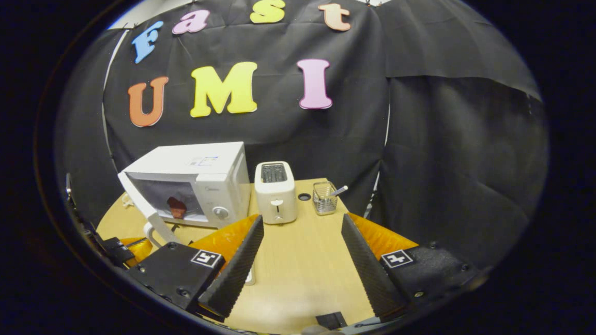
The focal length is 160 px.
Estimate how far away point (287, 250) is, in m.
0.391
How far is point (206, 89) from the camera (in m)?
0.707
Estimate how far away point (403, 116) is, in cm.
70.2
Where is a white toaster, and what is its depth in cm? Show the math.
Location: (275, 193)
Edge pixels: (256, 195), (295, 190)
Size in pixels = sqrt((295 - 256)^2 + (195 - 190)^2) = 39 px
Real size ≈ 11.5 cm
Depth = focal length * real size / size in pixels = 160 * 11.5 / 39 = 47.2 cm
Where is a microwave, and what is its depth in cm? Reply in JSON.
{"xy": [197, 169], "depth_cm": 37.3}
